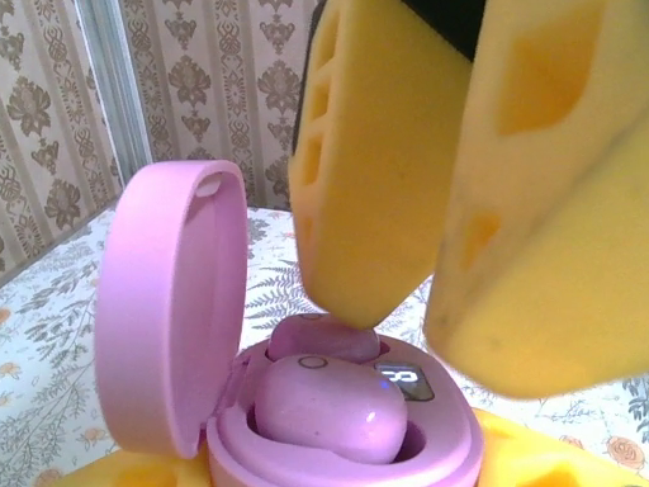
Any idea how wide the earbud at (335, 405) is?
about 0.021 m

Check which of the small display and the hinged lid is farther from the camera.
the small display

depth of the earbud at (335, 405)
about 0.062 m

